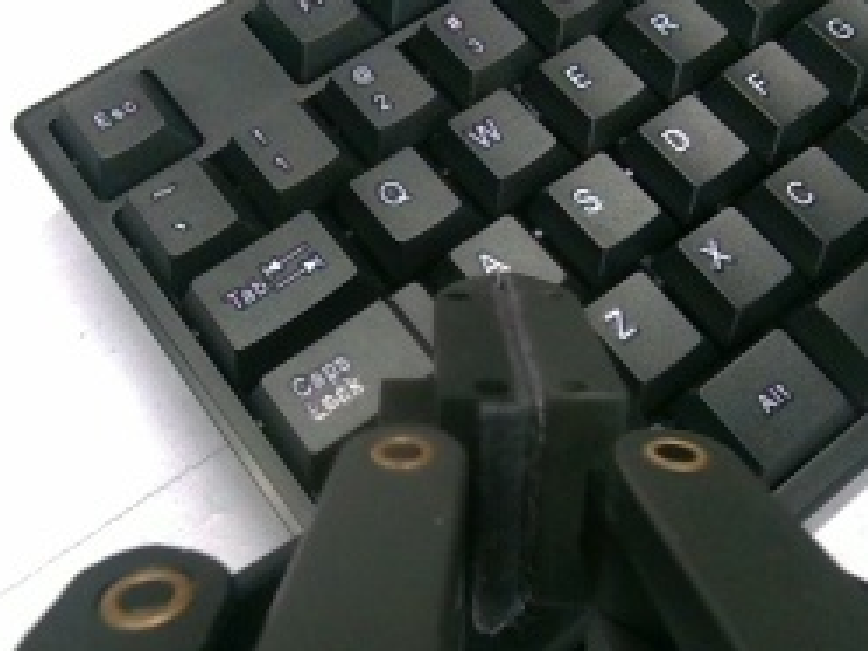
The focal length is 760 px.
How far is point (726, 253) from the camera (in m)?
0.113
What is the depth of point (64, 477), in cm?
12.1
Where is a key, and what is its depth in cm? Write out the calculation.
Position in the image: (260, 302)
Edges: (207, 345), (338, 245)
Apparent span = √((338 − 207)² + (345 − 245)²) = 165 px
Physical span ≈ 2.4 cm
Distance = focal length × physical span ÷ apparent span = 760 × 2.4 ÷ 165 = 11.1 cm
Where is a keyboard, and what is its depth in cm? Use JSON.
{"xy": [817, 176], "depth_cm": 11.8}
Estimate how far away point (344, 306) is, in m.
0.112
